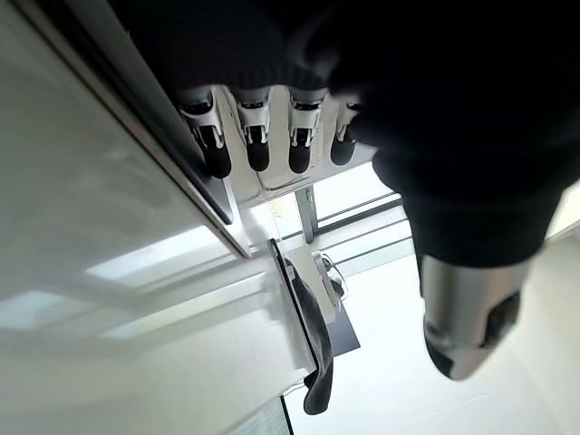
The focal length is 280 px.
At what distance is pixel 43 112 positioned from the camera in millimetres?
65

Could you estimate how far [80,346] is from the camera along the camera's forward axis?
64mm

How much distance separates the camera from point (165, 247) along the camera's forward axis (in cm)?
10.6

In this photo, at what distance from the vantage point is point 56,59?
0.07 m

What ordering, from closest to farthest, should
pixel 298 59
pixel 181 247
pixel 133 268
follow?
pixel 298 59 → pixel 133 268 → pixel 181 247

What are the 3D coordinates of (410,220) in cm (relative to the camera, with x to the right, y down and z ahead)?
(3.0, -0.3, 7.3)

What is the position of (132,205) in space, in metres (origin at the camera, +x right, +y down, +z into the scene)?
(-0.052, -0.009, 0.091)

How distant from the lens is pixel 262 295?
0.24 metres

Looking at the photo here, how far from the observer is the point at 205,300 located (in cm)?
12.9

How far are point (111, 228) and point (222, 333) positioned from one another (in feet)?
0.26

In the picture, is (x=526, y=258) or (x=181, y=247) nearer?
(x=526, y=258)

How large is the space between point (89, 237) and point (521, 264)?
110mm

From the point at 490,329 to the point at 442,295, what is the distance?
0.02 meters

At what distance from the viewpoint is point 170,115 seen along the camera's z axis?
0.11 meters

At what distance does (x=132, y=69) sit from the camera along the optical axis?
0.09m

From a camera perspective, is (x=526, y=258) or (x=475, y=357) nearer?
(x=526, y=258)

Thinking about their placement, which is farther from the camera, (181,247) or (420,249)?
(181,247)

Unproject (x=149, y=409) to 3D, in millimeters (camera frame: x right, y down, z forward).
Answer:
(-41, 49, 80)

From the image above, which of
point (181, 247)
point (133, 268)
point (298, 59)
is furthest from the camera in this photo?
point (181, 247)

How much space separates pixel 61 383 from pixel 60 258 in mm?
26

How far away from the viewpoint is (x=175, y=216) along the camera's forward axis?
0.383 feet

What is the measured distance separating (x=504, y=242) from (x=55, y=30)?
0.12 meters

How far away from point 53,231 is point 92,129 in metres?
0.03
